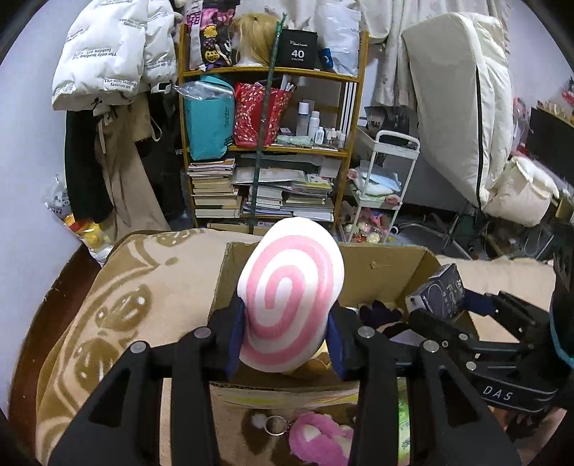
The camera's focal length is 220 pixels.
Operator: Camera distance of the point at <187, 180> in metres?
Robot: About 0.862 meters.
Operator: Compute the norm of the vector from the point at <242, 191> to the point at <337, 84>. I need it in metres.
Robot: About 0.699 meters.
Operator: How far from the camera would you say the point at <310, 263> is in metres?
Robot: About 0.098 meters.
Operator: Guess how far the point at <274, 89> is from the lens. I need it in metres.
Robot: About 0.672 meters.
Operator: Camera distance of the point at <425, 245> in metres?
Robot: About 1.038 meters.
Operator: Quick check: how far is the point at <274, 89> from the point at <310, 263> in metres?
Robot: About 0.783 meters.
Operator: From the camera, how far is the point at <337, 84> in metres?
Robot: About 0.868 meters.
